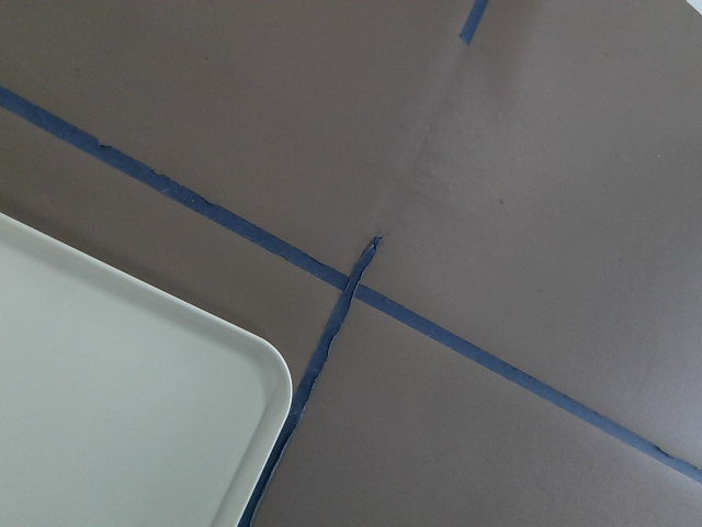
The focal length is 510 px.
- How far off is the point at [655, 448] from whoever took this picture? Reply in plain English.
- 16.0 inches from the camera.
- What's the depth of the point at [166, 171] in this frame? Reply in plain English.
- 11.5 inches from the camera.
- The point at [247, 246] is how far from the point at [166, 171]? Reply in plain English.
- My estimate is 2.4 inches.
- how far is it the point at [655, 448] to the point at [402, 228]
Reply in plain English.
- Somewhere around 10.9 inches.
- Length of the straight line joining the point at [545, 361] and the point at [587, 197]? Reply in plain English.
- Estimated: 5.4 inches.
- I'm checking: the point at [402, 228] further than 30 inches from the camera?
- No.
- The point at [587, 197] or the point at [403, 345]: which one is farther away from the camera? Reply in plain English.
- That would be the point at [587, 197].
